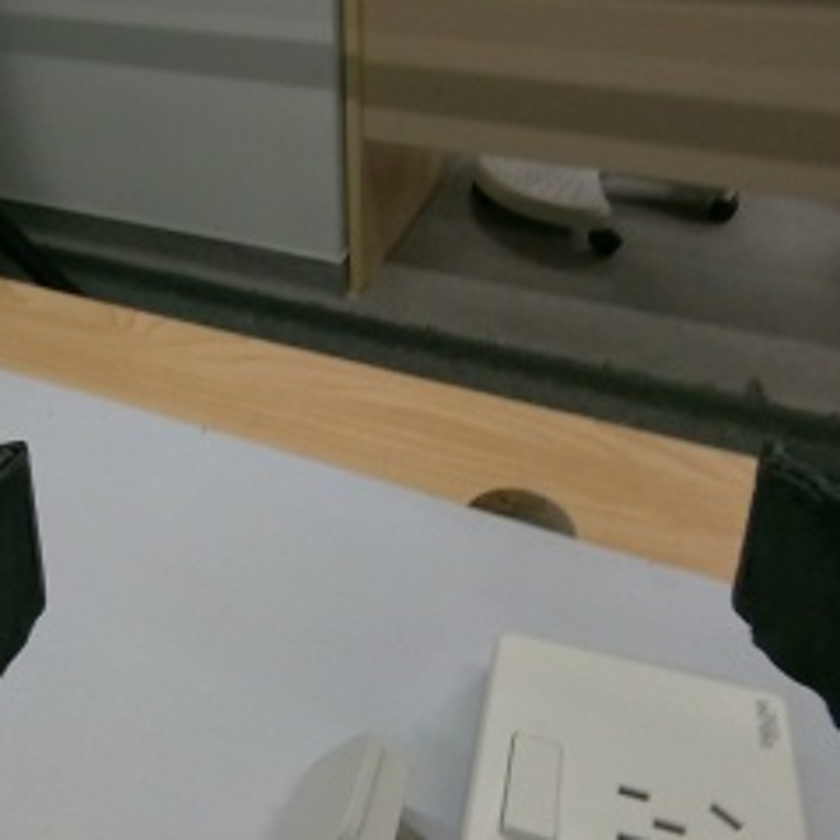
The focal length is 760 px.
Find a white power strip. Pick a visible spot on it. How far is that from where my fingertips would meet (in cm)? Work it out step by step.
Where the fingertips would meet: at (380, 463), depth: about 11.2 cm
White power strip: at (635, 750), depth: about 21.4 cm
Forward = object depth - fingertip depth = 21.4 - 11.2 = 10.2 cm
Right of the fingertips: about 8.0 cm
Down from the fingertips: about 8.7 cm
Straight-line distance = sqrt(forward^2 + right^2 + down^2) = sqrt(10.2^2 + 8.0^2 + 8.7^2) = 15.6 cm
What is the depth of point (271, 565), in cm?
29.8
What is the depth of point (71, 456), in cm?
34.8
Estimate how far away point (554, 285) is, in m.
1.58
